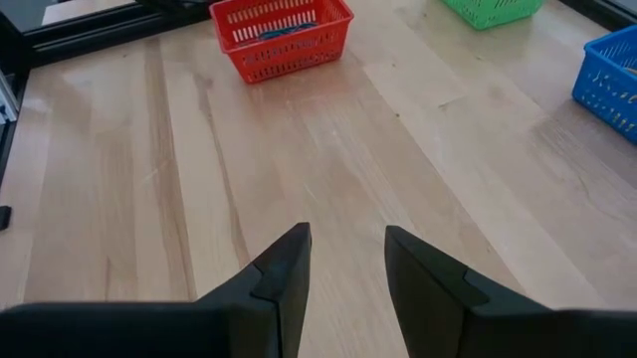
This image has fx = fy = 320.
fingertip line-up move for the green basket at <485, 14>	right 7.5 inches, up 4.3 inches
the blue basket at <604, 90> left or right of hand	right
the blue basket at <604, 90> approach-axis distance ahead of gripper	8.4 inches
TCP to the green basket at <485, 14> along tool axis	13.6 inches
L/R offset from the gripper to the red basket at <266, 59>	left 2.8 inches
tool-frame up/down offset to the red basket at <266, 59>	up 2.2 inches
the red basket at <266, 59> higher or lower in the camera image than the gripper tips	higher
